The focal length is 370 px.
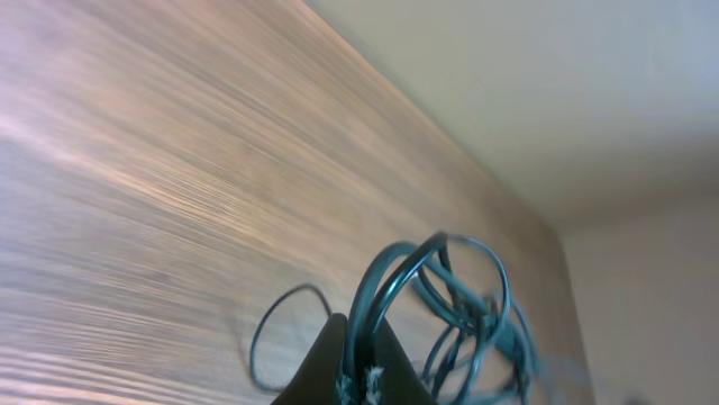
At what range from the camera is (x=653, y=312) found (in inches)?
32.46

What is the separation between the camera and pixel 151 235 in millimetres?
285

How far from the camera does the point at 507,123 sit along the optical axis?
69.5 cm

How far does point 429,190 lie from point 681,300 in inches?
26.46

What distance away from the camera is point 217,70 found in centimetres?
37.9

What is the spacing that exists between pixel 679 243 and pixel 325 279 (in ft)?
2.97

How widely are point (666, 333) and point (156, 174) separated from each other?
1.02 metres

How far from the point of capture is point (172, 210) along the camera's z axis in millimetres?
302

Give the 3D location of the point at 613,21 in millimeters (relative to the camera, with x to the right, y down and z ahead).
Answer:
(360, -258, 512)

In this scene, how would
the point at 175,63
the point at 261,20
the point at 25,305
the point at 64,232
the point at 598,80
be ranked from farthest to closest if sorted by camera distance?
1. the point at 598,80
2. the point at 261,20
3. the point at 175,63
4. the point at 64,232
5. the point at 25,305

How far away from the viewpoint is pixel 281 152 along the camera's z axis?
15.97 inches

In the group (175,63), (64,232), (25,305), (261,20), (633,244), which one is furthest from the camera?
(633,244)

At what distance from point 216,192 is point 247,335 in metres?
0.13

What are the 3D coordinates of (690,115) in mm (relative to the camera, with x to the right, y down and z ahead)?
(580, -155, 633)

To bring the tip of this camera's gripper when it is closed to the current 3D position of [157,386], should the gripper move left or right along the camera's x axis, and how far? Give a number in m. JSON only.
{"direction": "left", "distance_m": 0.142}

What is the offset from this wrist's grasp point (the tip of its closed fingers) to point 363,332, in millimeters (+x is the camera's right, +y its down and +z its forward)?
(2, -5, -13)

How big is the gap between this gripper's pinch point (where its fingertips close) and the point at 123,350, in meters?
0.23

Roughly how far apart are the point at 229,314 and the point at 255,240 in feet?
0.24

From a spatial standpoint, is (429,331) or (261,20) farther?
(429,331)

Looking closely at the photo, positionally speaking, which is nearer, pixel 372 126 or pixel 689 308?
pixel 372 126

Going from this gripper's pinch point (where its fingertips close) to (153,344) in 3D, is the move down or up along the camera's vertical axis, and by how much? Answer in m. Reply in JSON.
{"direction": "down", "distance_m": 0.069}

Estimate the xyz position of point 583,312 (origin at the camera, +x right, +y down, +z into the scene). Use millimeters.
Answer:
(575, 279, 929)

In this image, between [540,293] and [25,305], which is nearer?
[25,305]

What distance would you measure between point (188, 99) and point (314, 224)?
177 millimetres

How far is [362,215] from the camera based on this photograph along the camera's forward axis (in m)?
0.47

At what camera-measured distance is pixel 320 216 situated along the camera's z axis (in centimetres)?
41.5

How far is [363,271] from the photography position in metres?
0.44
